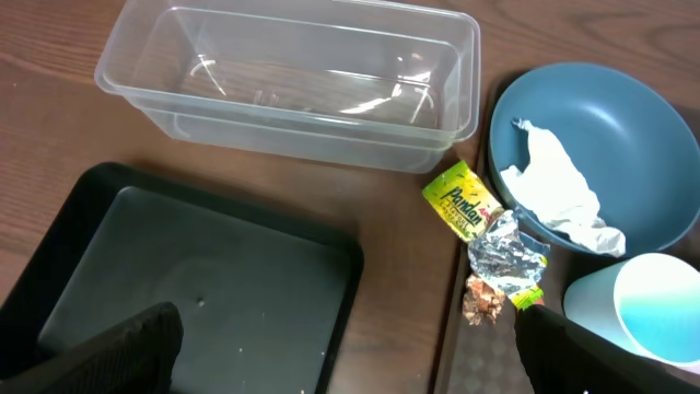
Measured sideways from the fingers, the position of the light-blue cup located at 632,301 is 25 centimeters to the right.
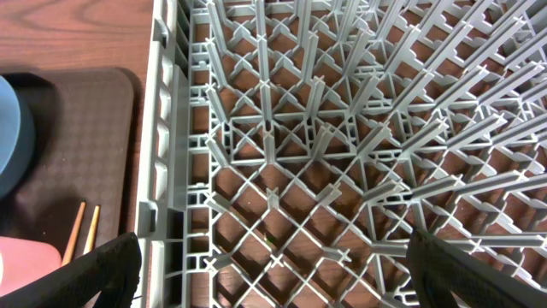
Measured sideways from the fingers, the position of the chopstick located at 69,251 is 22 centimeters to the left.
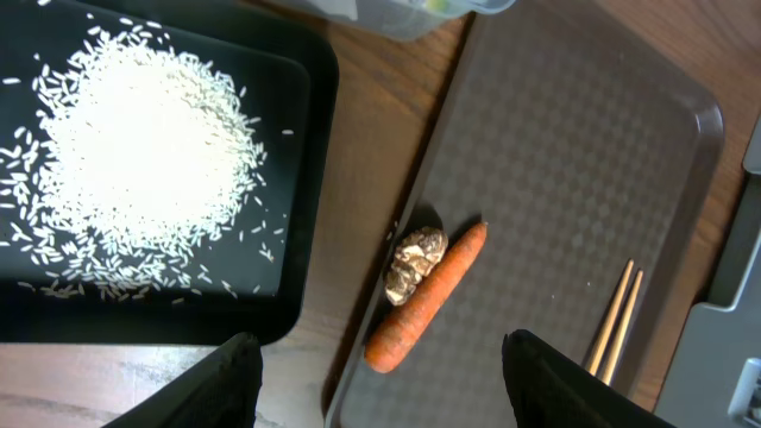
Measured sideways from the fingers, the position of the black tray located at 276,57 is 7 centimeters to the left.
